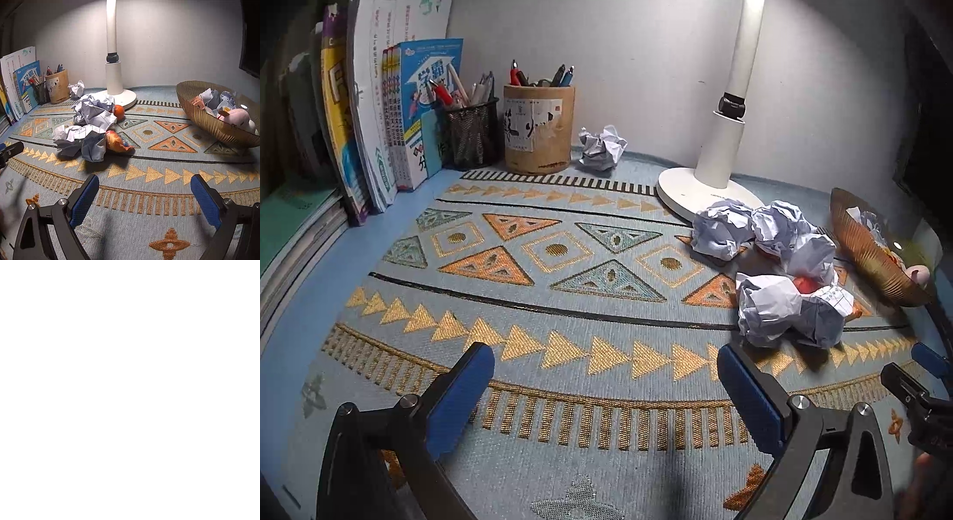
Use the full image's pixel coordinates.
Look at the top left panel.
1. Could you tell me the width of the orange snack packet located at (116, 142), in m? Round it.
Around 0.02 meters, I'd say.
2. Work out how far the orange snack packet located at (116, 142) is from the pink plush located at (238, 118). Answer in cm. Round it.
Roughly 17 centimeters in a straight line.
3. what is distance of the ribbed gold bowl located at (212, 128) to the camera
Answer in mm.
The ribbed gold bowl located at (212, 128) sits about 175 millimeters away.
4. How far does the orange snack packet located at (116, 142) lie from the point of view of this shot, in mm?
161 millimeters.
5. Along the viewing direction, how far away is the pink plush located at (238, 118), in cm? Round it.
Close to 13 centimeters.
